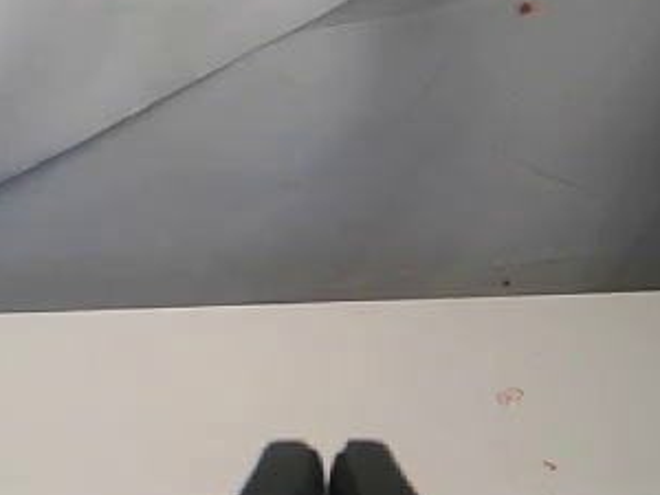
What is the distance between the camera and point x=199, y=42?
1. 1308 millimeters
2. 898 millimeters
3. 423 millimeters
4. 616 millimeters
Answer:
2
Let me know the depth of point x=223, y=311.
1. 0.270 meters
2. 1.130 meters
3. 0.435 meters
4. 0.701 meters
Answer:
4
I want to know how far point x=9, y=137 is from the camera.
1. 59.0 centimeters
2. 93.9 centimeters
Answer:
2
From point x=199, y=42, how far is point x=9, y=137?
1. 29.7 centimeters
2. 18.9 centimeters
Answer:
2
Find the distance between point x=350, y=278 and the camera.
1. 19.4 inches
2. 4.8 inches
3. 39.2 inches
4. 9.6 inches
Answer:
3
